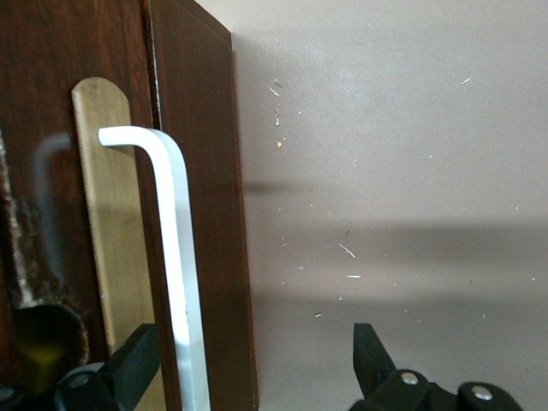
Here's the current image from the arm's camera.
Left/right offset of the handle at column 176, row 257 with respect to the end effector?
[a] 28 mm right [b] 28 mm left
Answer:
[b] 28 mm left
Left/right offset of the drawer at column 94, row 257 with respect to the end effector?
[a] 64 mm right [b] 64 mm left
Answer:
[b] 64 mm left
Left/right offset of the brass-coloured metal plate at column 111, row 257 with respect to the end effector?
[a] 60 mm right [b] 60 mm left
Answer:
[b] 60 mm left
Find the depth of the handle at column 176, row 257.
[a] 210 mm [b] 129 mm
Answer:
[b] 129 mm
